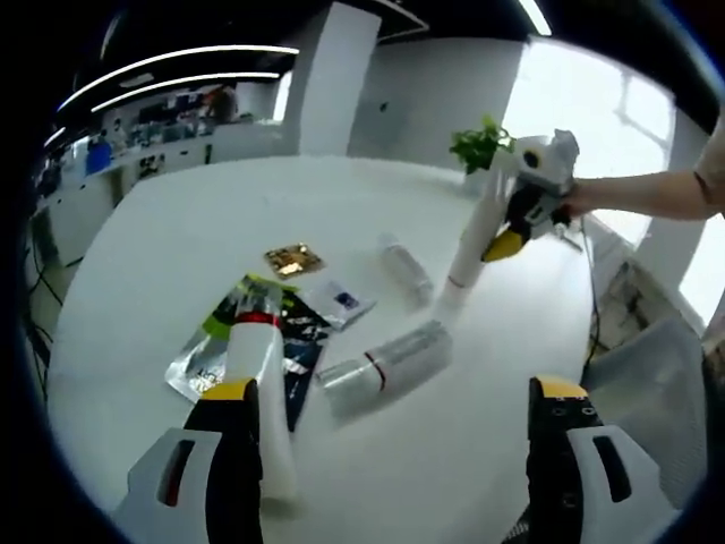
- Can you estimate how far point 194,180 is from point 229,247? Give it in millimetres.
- ~476 millimetres.
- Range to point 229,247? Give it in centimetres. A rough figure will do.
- ~28 centimetres.
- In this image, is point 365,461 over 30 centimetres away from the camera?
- Nope.
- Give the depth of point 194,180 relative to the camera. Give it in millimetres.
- ~497 millimetres.
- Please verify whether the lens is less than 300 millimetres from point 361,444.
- Yep.
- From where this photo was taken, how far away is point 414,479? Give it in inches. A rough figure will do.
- ~5 inches.
